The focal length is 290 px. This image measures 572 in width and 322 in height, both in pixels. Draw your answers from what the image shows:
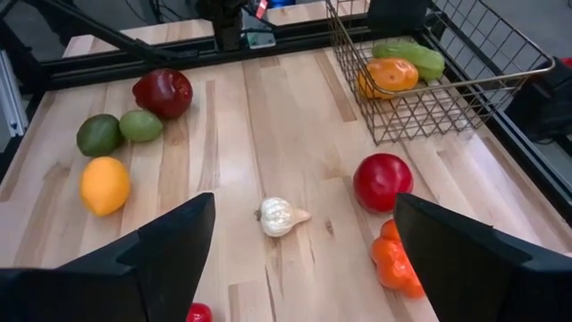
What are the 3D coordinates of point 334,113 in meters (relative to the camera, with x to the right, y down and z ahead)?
(0.081, -0.072, 0.464)

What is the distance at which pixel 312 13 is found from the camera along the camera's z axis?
0.634 meters

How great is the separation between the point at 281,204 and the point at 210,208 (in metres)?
0.235

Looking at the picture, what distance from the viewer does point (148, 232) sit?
0.240 feet

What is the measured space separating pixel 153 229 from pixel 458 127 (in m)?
0.464

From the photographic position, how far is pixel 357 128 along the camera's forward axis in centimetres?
44.2

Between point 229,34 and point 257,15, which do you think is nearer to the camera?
point 229,34

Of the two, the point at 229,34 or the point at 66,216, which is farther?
the point at 229,34

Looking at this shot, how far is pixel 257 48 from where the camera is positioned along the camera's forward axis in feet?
1.802

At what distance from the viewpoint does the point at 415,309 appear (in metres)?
0.293

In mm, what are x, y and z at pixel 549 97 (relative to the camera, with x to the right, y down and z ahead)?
(1088, -250, 1176)

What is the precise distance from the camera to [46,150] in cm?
44.9

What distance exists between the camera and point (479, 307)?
6.8cm

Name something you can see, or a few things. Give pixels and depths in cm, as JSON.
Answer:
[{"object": "garlic", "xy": [279, 216], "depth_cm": 32.4}]

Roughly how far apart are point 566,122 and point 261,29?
5.040ft

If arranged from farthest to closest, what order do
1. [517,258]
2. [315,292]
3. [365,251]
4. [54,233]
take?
[54,233]
[365,251]
[315,292]
[517,258]

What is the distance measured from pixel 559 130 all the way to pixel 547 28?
1090 millimetres

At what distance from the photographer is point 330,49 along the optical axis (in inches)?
22.33
